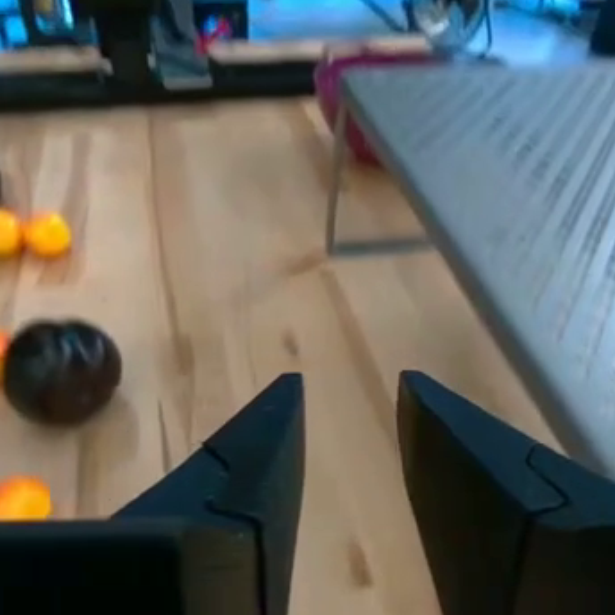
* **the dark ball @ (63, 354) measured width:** 5.6 centimetres.
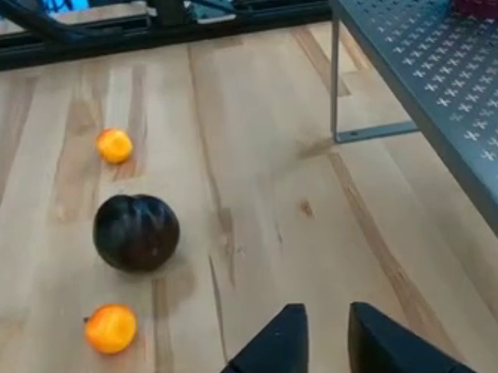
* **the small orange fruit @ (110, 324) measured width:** 3.1 centimetres.
